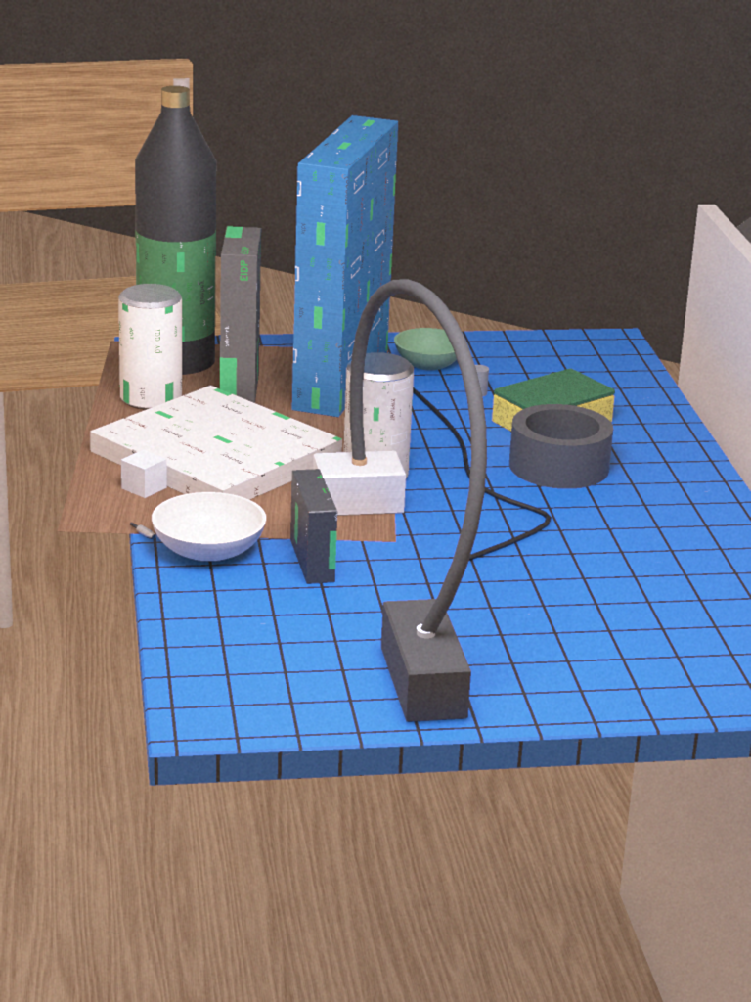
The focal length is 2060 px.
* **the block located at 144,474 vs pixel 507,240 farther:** pixel 507,240
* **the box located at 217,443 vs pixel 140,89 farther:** pixel 140,89
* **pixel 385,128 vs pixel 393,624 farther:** pixel 385,128
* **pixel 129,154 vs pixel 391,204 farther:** pixel 129,154
